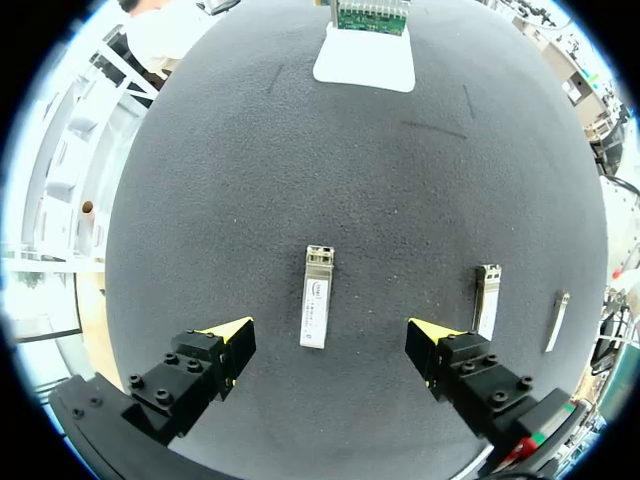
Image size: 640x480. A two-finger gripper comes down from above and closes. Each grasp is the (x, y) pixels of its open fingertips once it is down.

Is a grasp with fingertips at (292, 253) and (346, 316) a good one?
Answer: No

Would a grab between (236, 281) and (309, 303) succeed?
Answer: No

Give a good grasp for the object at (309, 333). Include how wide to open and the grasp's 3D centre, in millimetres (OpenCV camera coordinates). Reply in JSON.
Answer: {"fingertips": [[285, 295], [350, 302]], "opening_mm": 36, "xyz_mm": [-7, 30, 112]}

